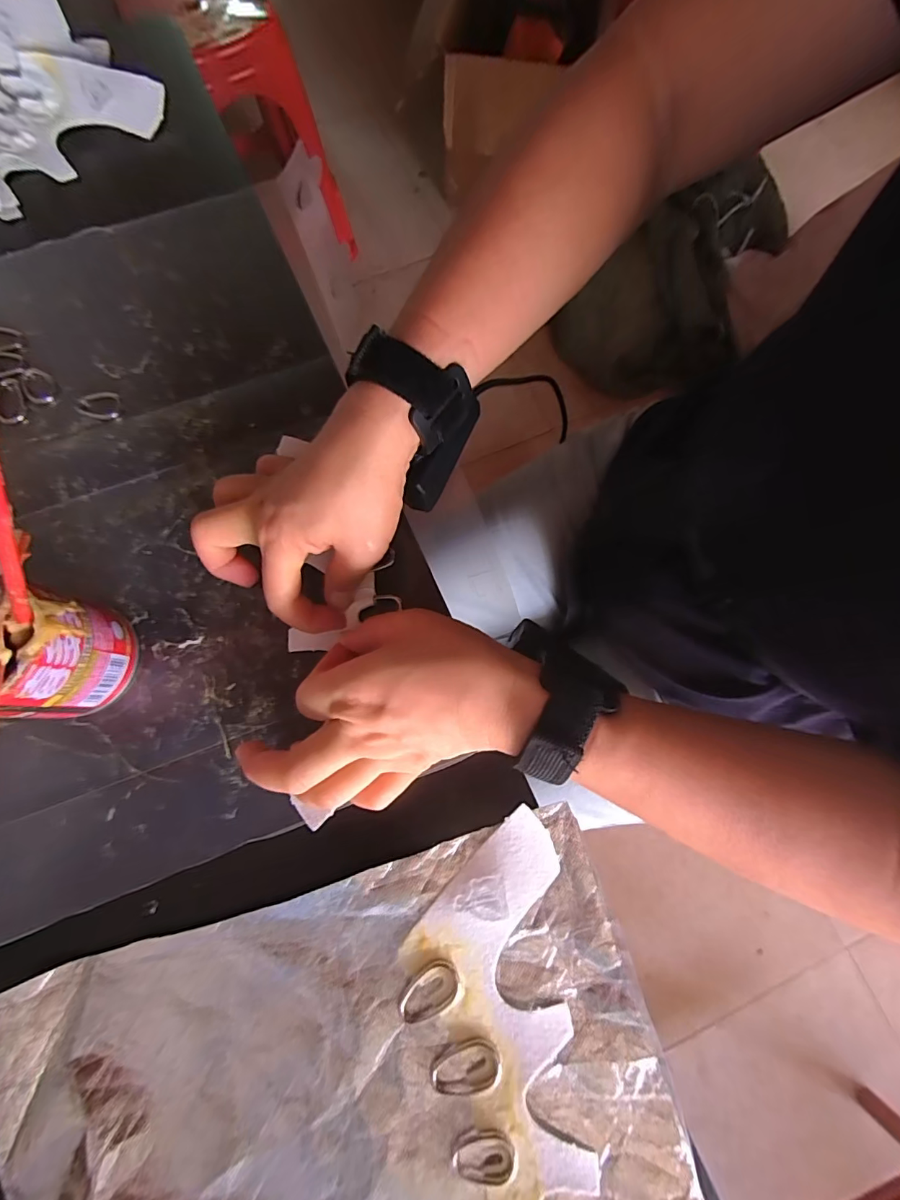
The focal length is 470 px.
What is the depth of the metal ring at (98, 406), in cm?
30.4
